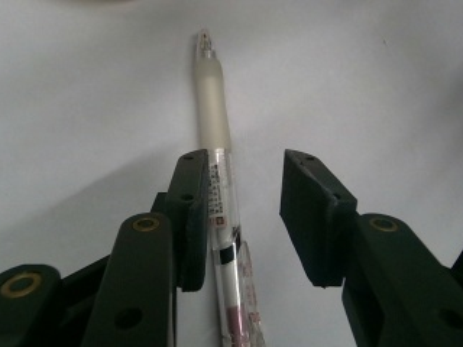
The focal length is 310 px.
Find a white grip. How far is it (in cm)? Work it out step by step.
Pixel: (207, 68)
Edges: (198, 105), (224, 104)
Size in the image = √((224 - 198)² + (105 - 104)²) = 26 px
True size ≈ 1.1 cm
Distance from the camera = focal length · true size / size in the image = 310 · 1.1 / 26 = 13.1 cm
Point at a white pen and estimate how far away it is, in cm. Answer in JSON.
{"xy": [240, 318], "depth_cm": 11.5}
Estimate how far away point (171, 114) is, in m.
0.126
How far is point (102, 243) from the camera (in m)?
0.108
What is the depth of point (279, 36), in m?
0.155
